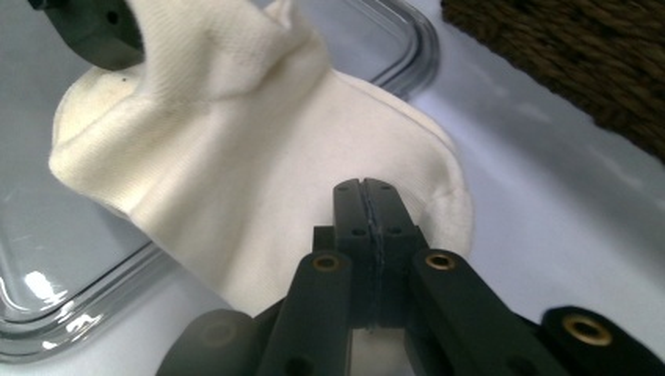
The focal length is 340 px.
**Estimate the camera's range to the point at (218, 57). Reply in plain English.**
Close to 8.9 cm.

**Distance of the point at (615, 160) relative to the point at (218, 57)? Reply in plain English.**
approx 13.4 cm

**Camera-to-point at (322, 32) range? Reply in plain English.**
Roughly 15.6 cm from the viewpoint.

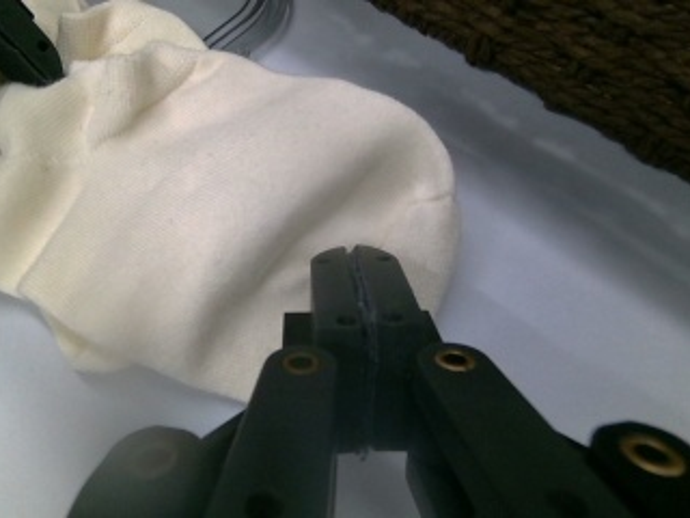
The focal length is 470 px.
**Estimate the camera's range to the point at (72, 324). Reply in plain English.**
Close to 8.8 cm.

**Distance of the point at (486, 39) relative to the point at (72, 324)? Reply in plain English.**
approx 13.0 cm

**Camera-to-point at (654, 111) range? Reply in plain English.**
Roughly 11.8 cm from the viewpoint.

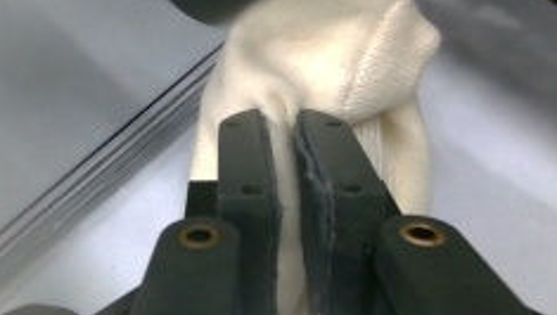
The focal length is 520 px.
**Estimate the camera's range to the point at (235, 178). Reply in plain English.**
Close to 7.4 cm.

**Distance of the point at (126, 31) relative to the point at (122, 107)? Reply in plain English.**
approx 2.9 cm

**Camera-to-point at (62, 185) range? Reply in plain English.**
Roughly 14.4 cm from the viewpoint.

